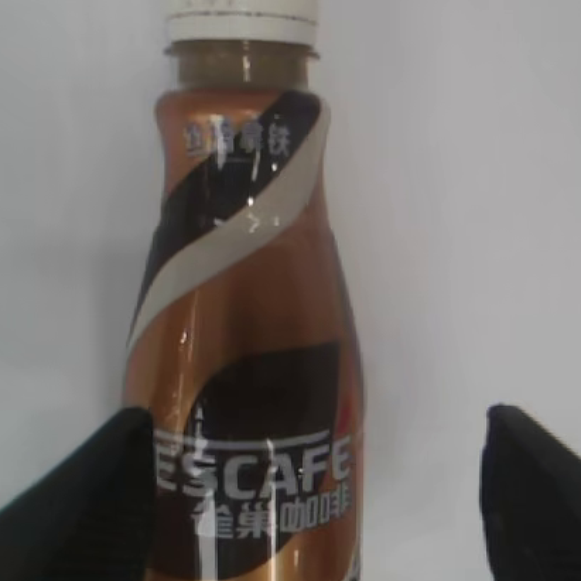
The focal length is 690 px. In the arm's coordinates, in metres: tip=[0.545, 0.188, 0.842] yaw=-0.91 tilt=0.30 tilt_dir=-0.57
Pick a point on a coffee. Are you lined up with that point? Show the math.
Coffee: pixel (243, 382)
Going straight down, the gripper lands at: (287, 400)
Error right in the image: about -0.008 m
Error up in the image: about 0.004 m
Image right, in the arm's axes = (cos(yaw), sin(yaw)) = (cos(-0.91), sin(-0.91)) = (0.614, -0.790)
Image up, in the arm's axes = (-sin(yaw), cos(yaw)) = (0.790, 0.614)
Move = error right * image right + error up * image up = -0.008 * (0.614, -0.790) + 0.004 * (0.790, 0.614) = (-0.002, 0.009) m
Target = tip + move = (0.545, 0.188) + (-0.002, 0.009) = (0.543, 0.197) m
Length of the move = sqrt((-0.002)^2 + 0.009^2) = 0.009 m
Lined up (within 0.02 m)? 0.009 < 0.02, so yes
